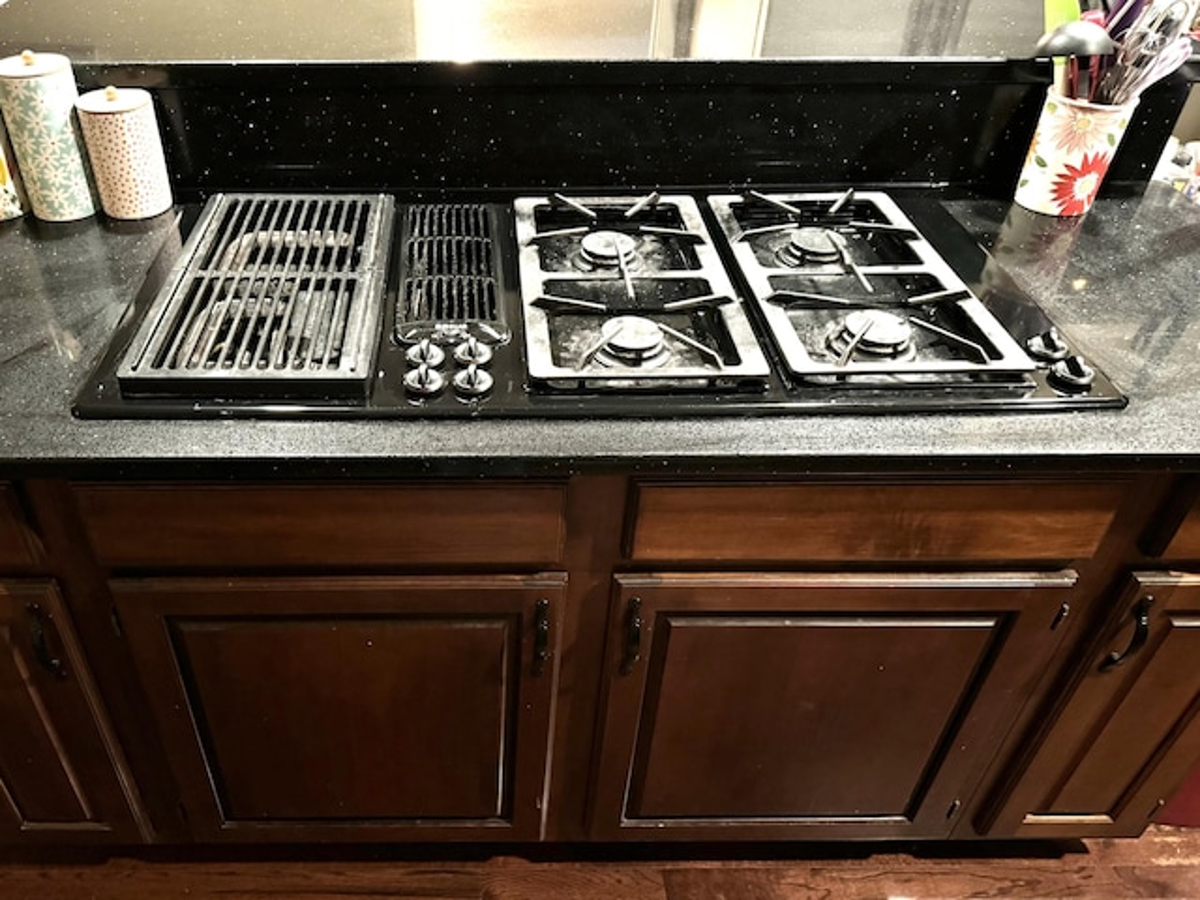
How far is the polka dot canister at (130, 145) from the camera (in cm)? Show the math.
Edges: (110, 86), (140, 220)
Real span ≈ 17.1 cm
Span in the image = √((140 - 110)² + (220 - 86)²) = 137 px
Focal length ≈ 1020 px
Distance from the camera = focal length × real span / span in the image = 1020 × 17.1 / 137 = 127.3 cm
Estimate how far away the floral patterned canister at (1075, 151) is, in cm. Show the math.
Edges: (1015, 203), (1138, 100)
Real span ≈ 21.4 cm
Span in the image = √((1138 - 1015)² + (203 - 100)²) = 160 px
Distance from the camera = focal length × real span / span in the image = 1020 × 21.4 / 160 = 136.4 cm
